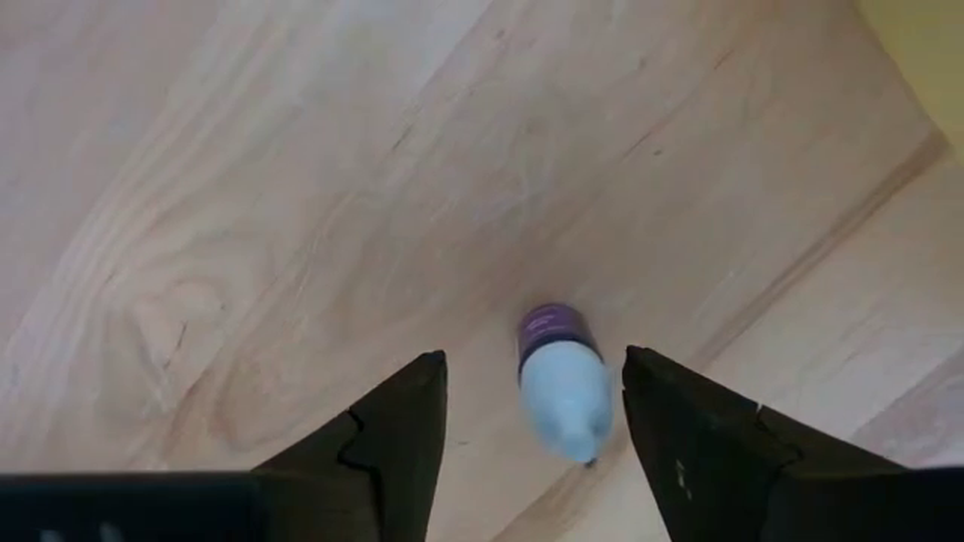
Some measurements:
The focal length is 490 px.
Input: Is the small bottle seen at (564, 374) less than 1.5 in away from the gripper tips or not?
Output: Yes
